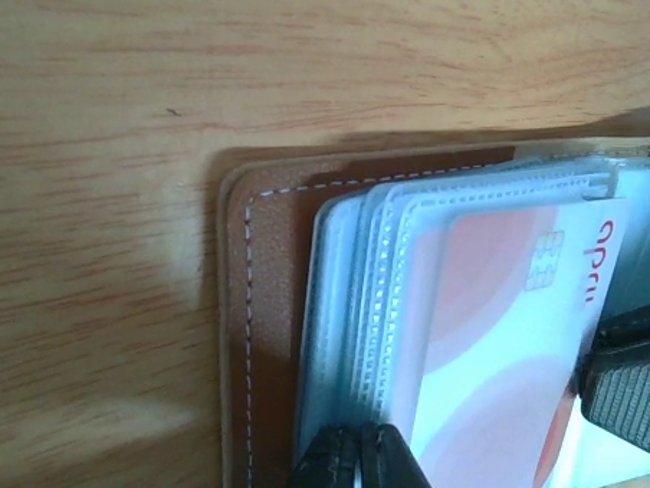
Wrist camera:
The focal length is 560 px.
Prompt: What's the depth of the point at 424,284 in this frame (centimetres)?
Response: The distance between the lens and the point at 424,284 is 8.7 centimetres.

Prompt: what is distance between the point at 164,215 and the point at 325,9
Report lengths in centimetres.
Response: Between the point at 164,215 and the point at 325,9, the distance is 3.4 centimetres.

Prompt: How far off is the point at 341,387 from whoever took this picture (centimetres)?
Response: Measured from the camera, the point at 341,387 is 9.0 centimetres away.

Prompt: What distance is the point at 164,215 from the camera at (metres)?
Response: From where the picture was taken, the point at 164,215 is about 0.072 metres away.

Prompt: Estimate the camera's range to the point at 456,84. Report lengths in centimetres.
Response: In this image, the depth of the point at 456,84 is roughly 9.3 centimetres.

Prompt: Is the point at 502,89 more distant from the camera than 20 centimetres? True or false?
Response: false

